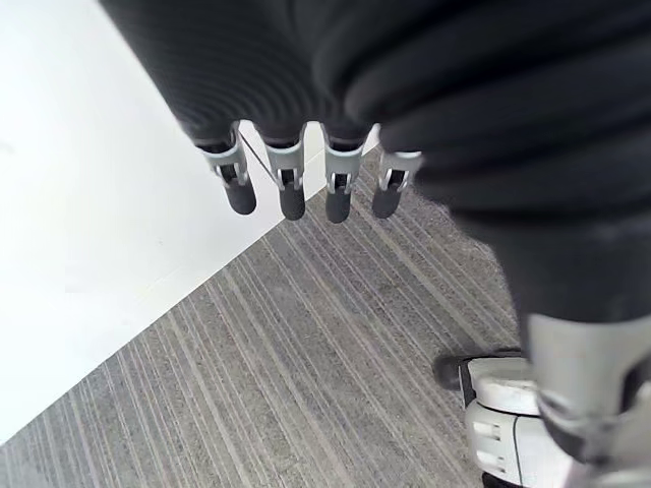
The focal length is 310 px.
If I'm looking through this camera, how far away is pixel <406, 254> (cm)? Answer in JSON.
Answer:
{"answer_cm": 55}
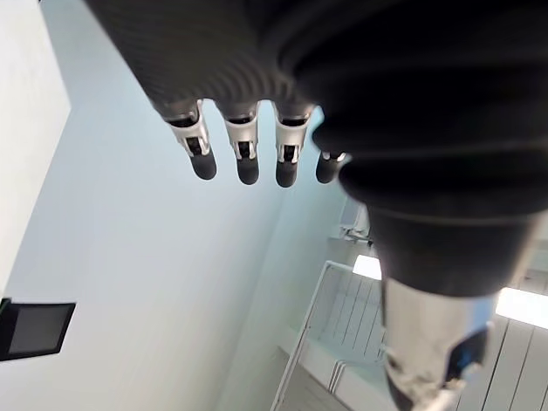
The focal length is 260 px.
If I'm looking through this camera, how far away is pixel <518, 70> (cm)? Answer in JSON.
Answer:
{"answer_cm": 4}
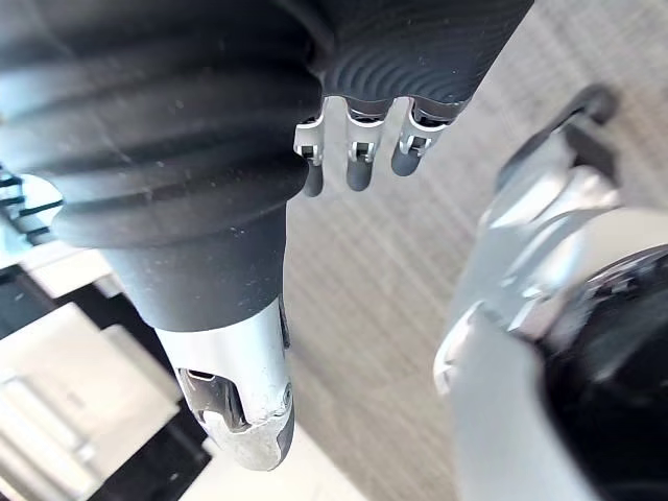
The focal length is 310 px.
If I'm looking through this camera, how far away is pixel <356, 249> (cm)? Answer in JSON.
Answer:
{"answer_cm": 69}
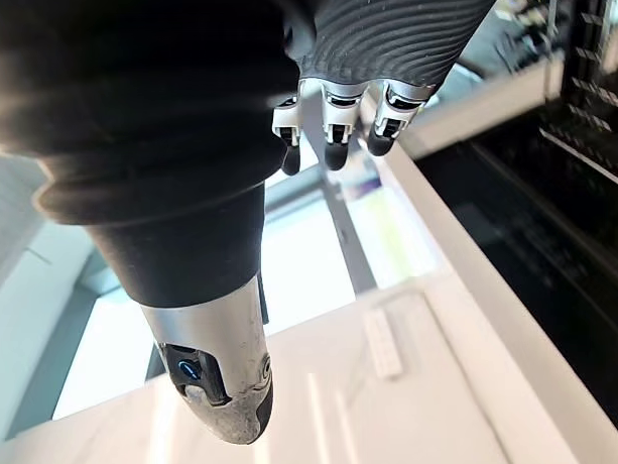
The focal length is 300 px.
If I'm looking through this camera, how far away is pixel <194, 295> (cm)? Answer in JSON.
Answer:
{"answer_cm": 7}
